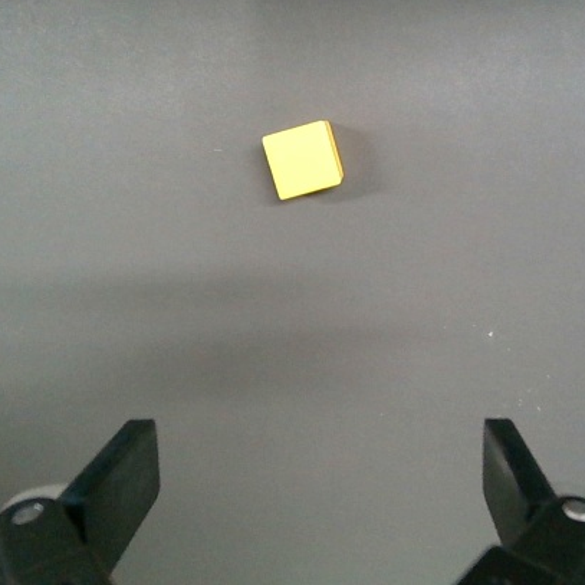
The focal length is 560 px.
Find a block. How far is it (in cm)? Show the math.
Pixel: (303, 160)
Opposite edges: (269, 170), (339, 150)
Apparent size = √((339 − 269)² + (170 − 150)²) = 73 px
Actual size ≈ 5.5 cm
Depth = focal length × actual size / apparent size = 560 × 5.5 / 73 = 42.2 cm
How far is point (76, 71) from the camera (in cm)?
46.4
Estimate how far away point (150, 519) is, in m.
0.548
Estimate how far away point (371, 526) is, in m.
0.542
